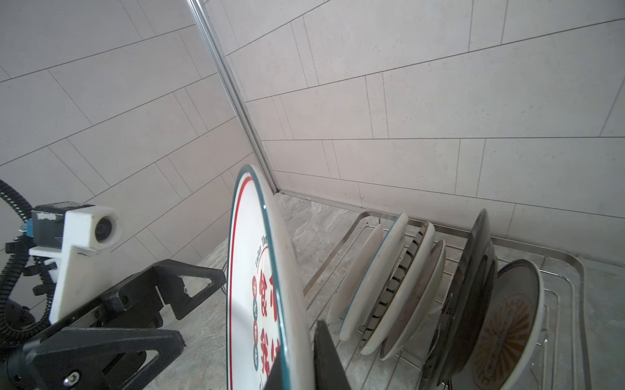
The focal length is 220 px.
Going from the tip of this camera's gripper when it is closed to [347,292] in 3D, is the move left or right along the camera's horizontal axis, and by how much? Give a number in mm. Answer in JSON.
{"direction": "right", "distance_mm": 66}

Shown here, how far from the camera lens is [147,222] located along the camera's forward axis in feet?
2.140

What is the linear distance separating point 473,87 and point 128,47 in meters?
0.770

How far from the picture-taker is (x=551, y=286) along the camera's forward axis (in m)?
0.359

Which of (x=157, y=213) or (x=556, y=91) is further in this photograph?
(x=157, y=213)

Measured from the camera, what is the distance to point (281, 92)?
0.628 metres

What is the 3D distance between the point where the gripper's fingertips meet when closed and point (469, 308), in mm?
180

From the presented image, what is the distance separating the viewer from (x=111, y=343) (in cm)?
14.1

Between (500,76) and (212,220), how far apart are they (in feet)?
2.636

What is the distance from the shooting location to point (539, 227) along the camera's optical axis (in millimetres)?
409

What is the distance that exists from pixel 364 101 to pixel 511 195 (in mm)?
333

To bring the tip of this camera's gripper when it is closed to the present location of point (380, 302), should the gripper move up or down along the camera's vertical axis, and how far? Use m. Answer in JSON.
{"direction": "down", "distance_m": 0.052}

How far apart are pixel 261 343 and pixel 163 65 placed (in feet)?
2.444

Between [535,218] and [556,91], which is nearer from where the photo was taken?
[556,91]

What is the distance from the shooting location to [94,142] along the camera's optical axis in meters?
0.545

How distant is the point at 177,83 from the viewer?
0.640 meters

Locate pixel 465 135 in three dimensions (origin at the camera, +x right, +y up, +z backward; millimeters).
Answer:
(304, 129, -404)

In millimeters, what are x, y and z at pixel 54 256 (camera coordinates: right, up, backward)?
(-191, -33, -170)

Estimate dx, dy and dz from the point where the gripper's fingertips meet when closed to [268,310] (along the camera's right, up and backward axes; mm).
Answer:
(-19, -8, -43)

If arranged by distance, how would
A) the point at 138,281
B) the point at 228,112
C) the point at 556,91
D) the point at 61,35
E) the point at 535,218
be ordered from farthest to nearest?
the point at 228,112
the point at 61,35
the point at 535,218
the point at 556,91
the point at 138,281

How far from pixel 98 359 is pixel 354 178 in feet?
1.966

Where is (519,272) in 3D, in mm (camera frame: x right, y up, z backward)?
(259, -69, -260)

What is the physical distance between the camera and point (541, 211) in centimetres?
39.5

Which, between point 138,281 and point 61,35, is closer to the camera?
point 138,281

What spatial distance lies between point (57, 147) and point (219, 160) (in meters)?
0.380

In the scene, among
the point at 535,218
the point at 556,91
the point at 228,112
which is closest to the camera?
the point at 556,91

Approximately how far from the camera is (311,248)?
1.964 ft
